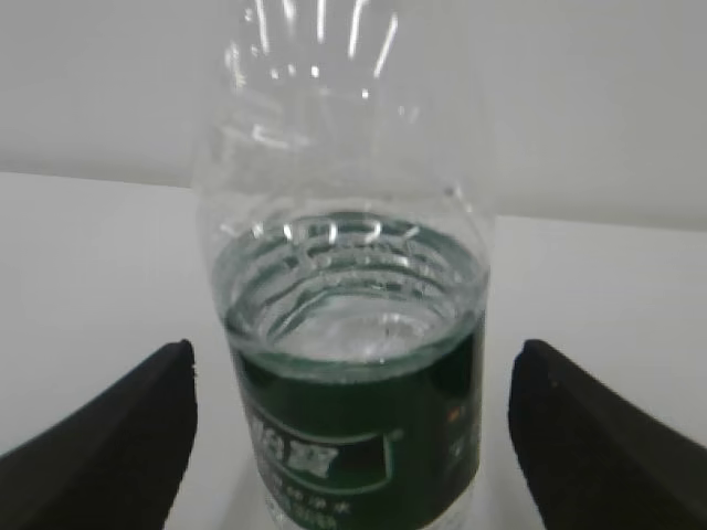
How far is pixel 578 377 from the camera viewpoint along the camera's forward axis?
98mm

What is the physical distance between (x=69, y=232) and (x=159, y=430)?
24.1 centimetres

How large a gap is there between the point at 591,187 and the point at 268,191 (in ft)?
0.627

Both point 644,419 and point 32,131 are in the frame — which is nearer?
point 644,419

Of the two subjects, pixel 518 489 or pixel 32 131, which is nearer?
pixel 518 489

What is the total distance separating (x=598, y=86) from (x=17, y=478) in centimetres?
28.9

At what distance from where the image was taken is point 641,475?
0.070m

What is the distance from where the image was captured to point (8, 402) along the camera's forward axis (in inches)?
7.97

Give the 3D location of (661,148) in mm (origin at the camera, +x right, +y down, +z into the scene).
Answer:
(162, -51, 291)

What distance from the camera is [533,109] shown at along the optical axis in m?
0.293

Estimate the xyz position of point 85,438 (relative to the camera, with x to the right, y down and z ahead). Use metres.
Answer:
(-0.040, 0.029, 0.080)

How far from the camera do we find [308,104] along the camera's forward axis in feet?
1.062

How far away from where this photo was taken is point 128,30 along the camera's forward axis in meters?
0.319

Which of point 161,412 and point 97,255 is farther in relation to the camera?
point 97,255

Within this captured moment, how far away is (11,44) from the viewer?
34.1 centimetres

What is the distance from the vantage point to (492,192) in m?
0.327

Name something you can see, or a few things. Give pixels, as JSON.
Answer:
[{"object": "dark green label", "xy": [356, 411]}]

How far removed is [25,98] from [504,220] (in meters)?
0.319
